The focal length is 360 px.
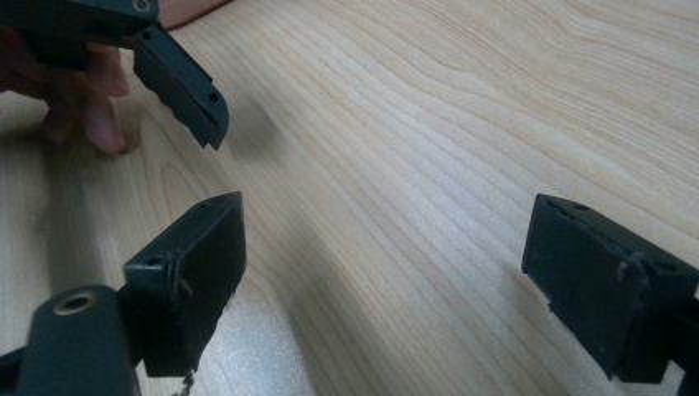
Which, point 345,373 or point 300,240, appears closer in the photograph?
point 345,373

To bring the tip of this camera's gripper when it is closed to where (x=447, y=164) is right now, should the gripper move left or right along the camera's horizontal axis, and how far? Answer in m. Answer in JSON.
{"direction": "right", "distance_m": 0.028}

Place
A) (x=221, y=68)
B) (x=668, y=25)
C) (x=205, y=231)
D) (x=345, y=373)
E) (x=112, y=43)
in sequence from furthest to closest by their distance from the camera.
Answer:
(x=221, y=68)
(x=668, y=25)
(x=112, y=43)
(x=345, y=373)
(x=205, y=231)

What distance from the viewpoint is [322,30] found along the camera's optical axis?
0.195 metres

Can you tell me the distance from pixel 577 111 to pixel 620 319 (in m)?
0.098

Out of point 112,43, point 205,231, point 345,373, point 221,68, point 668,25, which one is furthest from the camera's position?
point 221,68

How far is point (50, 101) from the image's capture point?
0.175m

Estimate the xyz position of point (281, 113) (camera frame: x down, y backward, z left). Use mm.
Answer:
(-39, -165, 31)

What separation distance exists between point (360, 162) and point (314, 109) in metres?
0.039

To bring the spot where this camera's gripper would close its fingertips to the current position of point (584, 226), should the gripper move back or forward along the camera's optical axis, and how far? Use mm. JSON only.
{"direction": "back", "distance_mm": 41}

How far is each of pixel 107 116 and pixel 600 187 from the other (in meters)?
0.203

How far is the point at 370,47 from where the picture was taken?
7.06 inches

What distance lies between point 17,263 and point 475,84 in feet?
0.671

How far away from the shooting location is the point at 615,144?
0.124 meters

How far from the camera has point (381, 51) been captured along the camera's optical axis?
175 mm

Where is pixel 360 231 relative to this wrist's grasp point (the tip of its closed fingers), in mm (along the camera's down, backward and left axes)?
(5, -12, 5)

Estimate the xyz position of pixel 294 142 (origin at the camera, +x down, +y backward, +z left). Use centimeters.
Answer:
(-2.3, -15.4, 2.3)

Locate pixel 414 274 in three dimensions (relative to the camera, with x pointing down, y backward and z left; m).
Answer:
(0.024, -0.113, -0.021)

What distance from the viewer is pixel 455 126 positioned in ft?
0.465

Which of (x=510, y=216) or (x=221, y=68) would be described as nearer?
(x=510, y=216)

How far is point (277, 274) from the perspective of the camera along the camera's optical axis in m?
0.122

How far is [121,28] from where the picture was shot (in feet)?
0.391

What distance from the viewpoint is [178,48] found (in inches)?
4.74

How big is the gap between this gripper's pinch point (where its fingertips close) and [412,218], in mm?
18

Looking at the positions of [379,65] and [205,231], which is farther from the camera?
[379,65]

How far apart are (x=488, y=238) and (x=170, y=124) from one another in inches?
6.07

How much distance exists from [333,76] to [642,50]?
0.130 m
